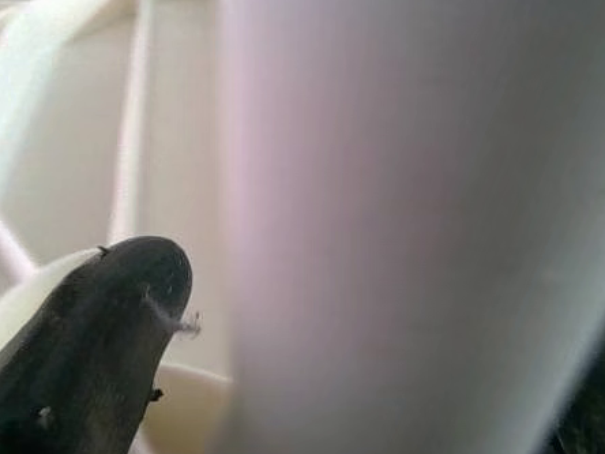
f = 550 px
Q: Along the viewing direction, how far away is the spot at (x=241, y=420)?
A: 76mm
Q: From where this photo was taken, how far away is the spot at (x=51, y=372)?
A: 61mm
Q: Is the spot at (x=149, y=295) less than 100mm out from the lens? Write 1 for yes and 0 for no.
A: 1
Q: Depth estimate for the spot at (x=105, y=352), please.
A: 68mm
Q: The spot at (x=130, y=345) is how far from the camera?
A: 74mm
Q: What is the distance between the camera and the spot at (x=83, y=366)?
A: 64mm
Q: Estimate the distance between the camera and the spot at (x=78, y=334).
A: 66mm
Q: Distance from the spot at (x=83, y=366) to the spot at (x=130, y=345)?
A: 10mm
